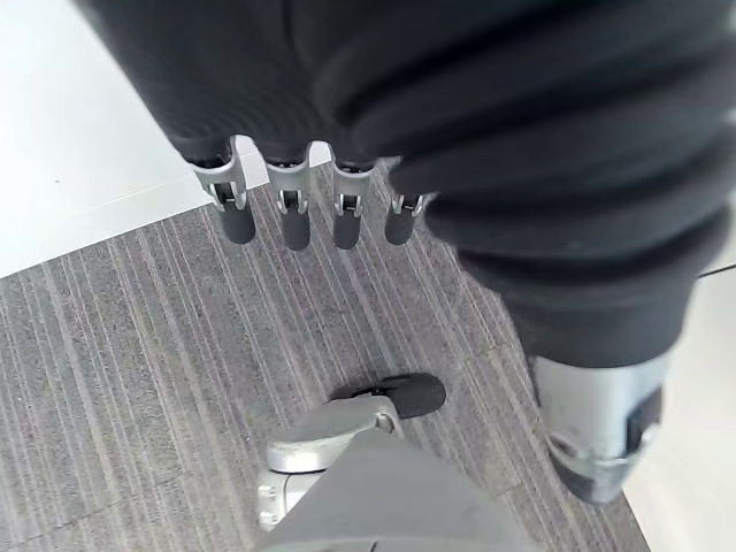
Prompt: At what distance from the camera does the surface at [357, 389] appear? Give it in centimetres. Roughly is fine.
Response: 54 cm.

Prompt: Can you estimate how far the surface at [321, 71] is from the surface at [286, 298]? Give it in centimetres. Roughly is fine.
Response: 51 cm.

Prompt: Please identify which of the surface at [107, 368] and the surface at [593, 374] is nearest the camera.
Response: The surface at [593, 374].

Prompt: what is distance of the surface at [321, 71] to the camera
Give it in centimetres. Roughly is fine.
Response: 6 cm.

